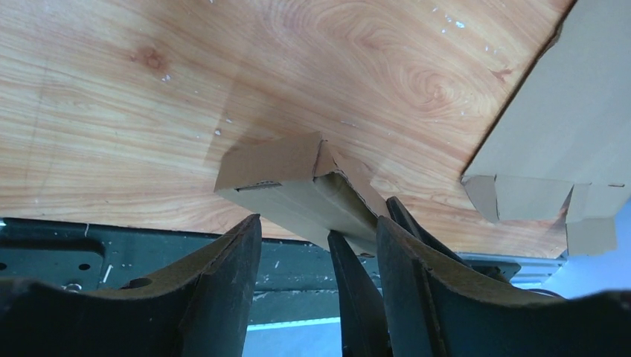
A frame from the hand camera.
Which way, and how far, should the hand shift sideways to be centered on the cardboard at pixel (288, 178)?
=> About 0.016 m to the left.
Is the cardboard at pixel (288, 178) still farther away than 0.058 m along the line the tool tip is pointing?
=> No.
